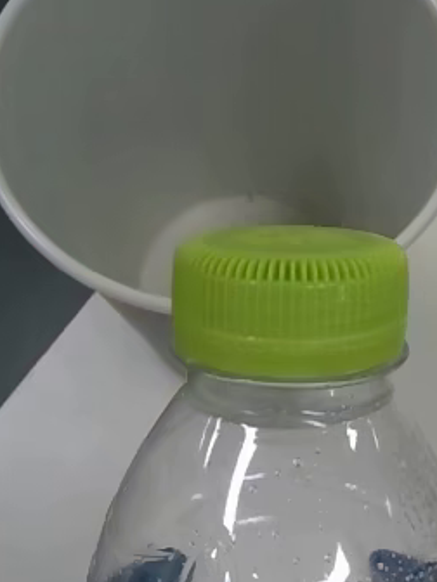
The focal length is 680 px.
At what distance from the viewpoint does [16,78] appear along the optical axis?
32.1cm

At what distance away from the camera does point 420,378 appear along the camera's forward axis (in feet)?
1.546

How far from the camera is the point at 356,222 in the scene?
17.96 inches

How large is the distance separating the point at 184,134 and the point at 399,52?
165 millimetres

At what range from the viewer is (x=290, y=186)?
1.629 ft

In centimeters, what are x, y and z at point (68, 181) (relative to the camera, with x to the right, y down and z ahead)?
(-7.9, -5.8, 37.9)

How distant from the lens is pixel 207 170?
496mm

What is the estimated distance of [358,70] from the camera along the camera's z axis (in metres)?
0.372

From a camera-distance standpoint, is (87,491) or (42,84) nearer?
(42,84)

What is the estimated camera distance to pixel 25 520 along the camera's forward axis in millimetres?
454

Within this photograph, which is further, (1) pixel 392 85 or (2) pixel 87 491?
(2) pixel 87 491

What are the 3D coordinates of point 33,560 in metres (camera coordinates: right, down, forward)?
(-0.121, 0.177, 0.444)

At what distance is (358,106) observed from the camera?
15.33 inches

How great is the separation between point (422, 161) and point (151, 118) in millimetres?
180

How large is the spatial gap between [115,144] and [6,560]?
27.6cm

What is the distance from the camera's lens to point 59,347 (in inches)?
19.72

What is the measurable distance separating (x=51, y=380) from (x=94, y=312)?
0.058 m

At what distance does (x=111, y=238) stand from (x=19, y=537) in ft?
0.679

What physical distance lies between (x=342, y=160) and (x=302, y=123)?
3.4 centimetres

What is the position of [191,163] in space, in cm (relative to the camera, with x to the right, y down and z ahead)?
(-1.7, -8.7, 48.5)
